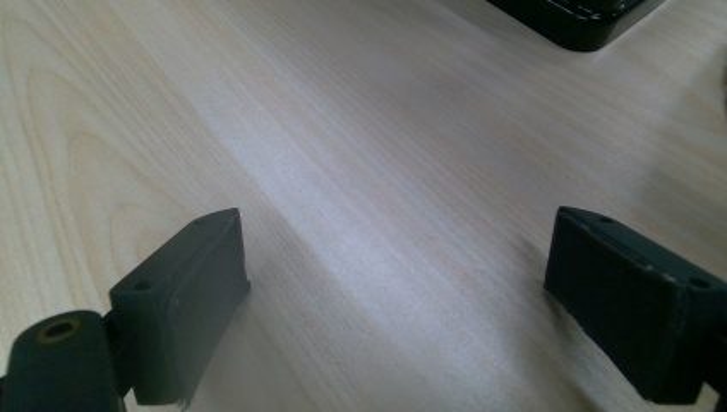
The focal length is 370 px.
### Guess how far the point at (182, 26) is from the lens. Measure in metres. Digits only.
0.155

### Guess how far the point at (357, 66) is from the lens. Measure in metres. Digits only.
0.141

### Guess how far the point at (143, 145) is from the lens. Measure in metres. Digits only.
0.125

